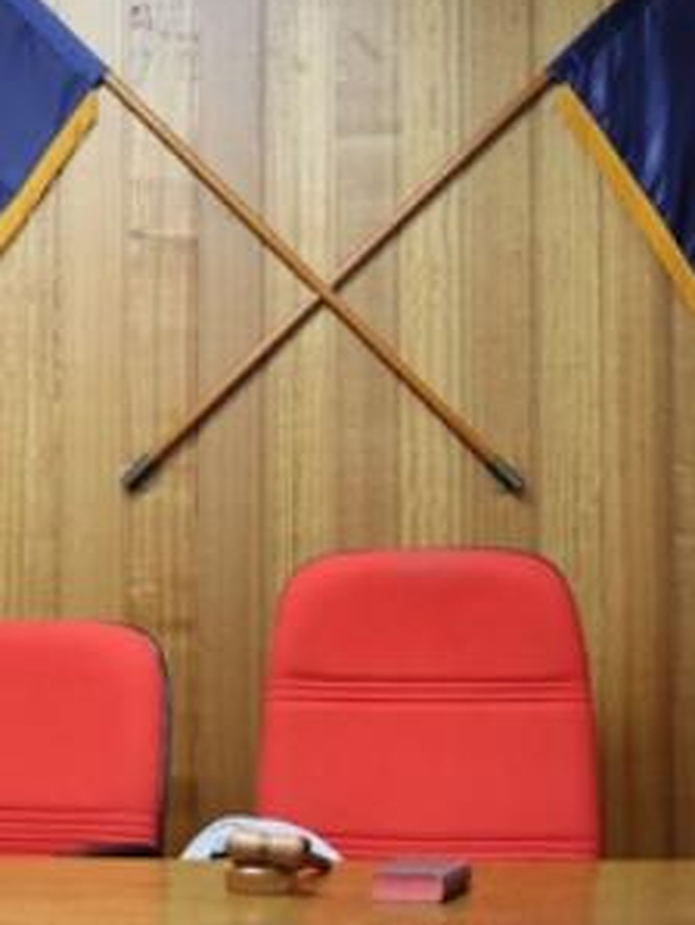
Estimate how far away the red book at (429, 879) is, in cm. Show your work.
Endpoints: (374, 880), (471, 883)
True size ≈ 11.3 cm
Size in pixels = √((471 − 374)² + (883 − 880)²) = 97 px
Focal length ≈ 1710 px
Distance from the camera = focal length × true size / size in pixels = 1710 × 11.3 / 97 = 199.2 cm
